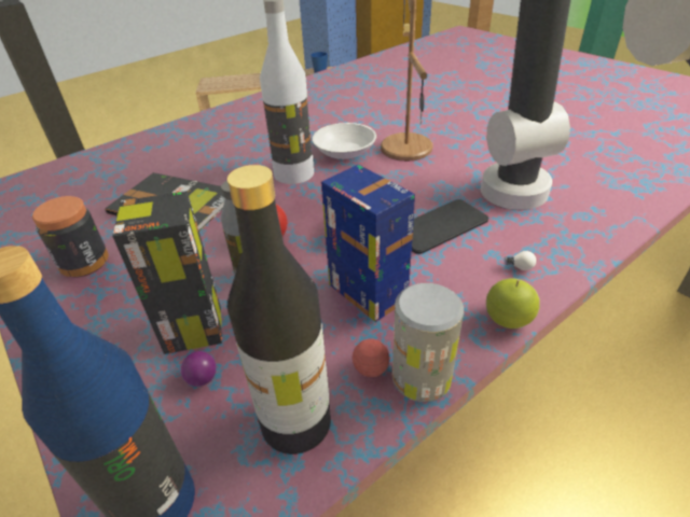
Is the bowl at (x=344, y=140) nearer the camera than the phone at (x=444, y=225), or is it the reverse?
The phone
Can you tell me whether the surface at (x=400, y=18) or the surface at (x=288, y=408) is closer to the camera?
The surface at (x=288, y=408)
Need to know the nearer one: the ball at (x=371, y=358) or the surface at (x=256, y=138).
The ball at (x=371, y=358)
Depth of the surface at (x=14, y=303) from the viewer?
0.265 metres
